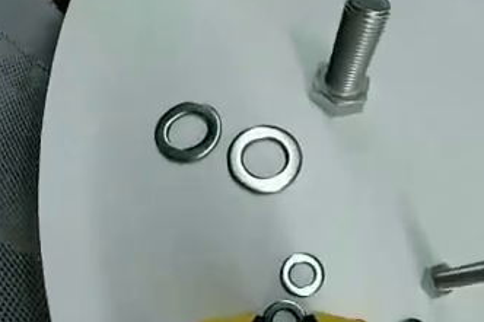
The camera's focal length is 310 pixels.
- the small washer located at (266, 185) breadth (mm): 37
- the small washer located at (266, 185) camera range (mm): 149
